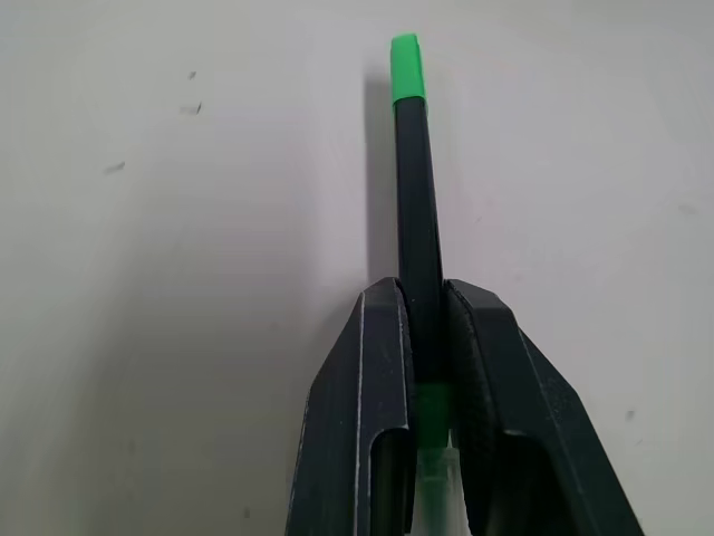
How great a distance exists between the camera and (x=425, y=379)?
0.272ft

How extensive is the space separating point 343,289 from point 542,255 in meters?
0.053

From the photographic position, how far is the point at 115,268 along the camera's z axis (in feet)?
0.349

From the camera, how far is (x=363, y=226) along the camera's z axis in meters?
0.115

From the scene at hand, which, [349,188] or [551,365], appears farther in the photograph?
[349,188]

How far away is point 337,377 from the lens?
0.216ft

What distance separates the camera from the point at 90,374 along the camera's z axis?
9.4 cm

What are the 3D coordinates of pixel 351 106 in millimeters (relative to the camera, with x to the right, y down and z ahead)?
(0, -49, 133)

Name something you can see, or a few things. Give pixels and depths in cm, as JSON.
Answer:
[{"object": "bright green cap", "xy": [407, 67], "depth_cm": 11.4}, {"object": "marker", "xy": [418, 213], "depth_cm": 9.8}]

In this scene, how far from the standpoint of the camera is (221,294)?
0.341 ft

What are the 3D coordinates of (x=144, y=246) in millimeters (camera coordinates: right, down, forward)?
(-53, -5, 110)

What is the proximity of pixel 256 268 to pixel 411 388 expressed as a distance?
5.6 centimetres

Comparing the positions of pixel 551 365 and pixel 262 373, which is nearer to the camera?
pixel 551 365

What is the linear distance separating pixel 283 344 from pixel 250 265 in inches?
0.88

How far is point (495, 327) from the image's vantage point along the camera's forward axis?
71 millimetres

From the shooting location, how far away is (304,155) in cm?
12.4

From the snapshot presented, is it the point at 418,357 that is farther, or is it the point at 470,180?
the point at 470,180
